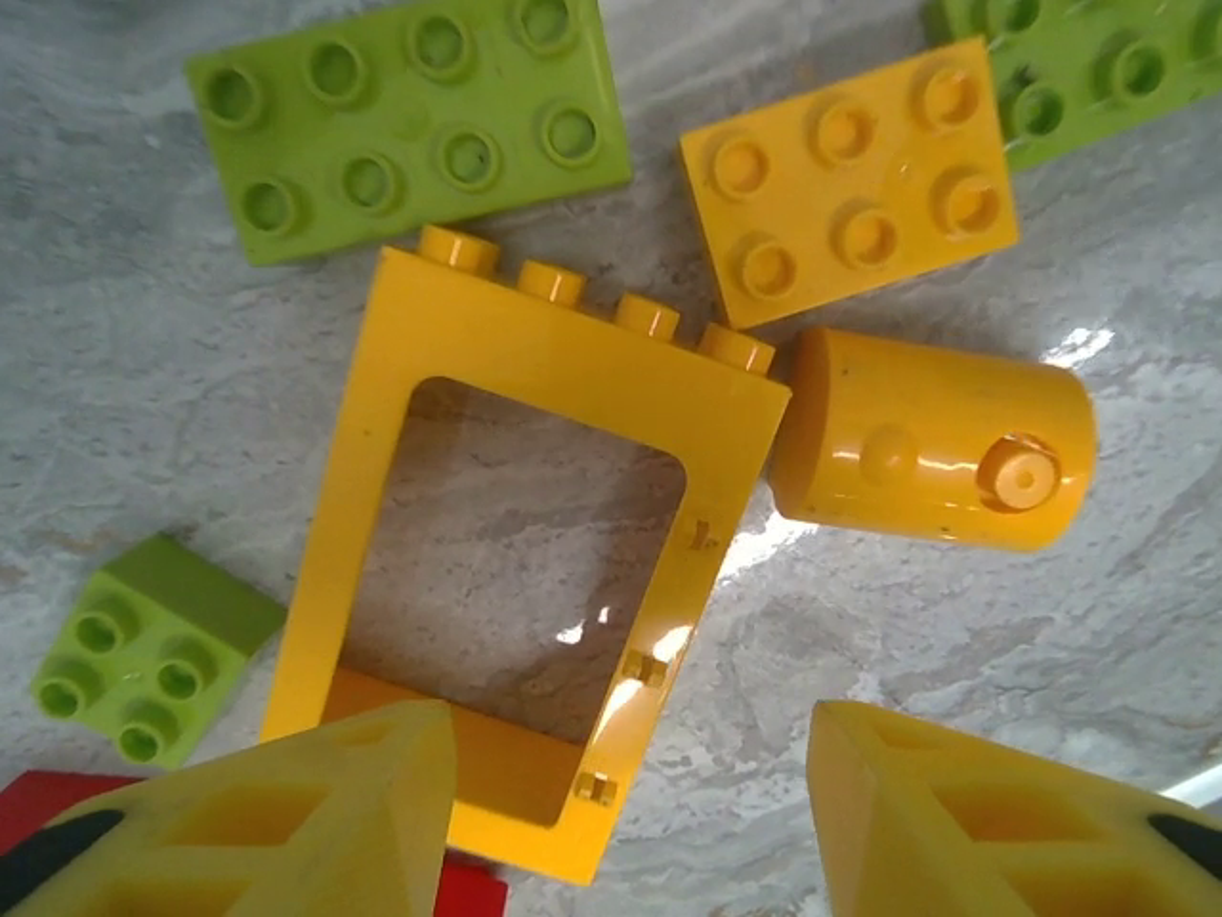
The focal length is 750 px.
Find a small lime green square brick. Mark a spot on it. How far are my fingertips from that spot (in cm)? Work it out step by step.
Where the fingertips would meet: at (630, 741), depth ≈ 9.3 cm
Small lime green square brick: at (144, 652), depth ≈ 13.7 cm
Forward = object depth − fingertip depth = 13.7 − 9.3 = 4.4 cm
Right of the fingertips ≈ -9.0 cm
Down from the fingertips ≈ 0.1 cm
Straight-line distance = √(forward² + right² + down²) = √(4.4² + (-9.0)² + 0.1²) = 10.0 cm
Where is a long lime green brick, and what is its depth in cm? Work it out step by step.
Location: (411, 125)
Edge pixels: (217, 163), (609, 71)
Apparent span = √((609 − 217)² + (163 − 71)²) = 403 px
Physical span ≈ 6.3 cm
Depth = focal length × physical span ÷ apparent span = 750 × 6.3 ÷ 403 = 11.7 cm
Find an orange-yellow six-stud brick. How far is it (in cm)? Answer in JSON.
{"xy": [850, 182], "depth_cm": 11.6}
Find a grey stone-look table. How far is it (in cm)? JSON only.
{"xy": [155, 423], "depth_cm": 14.6}
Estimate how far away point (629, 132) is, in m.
0.132
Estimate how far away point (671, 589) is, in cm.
12.0
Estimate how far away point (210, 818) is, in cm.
6.7
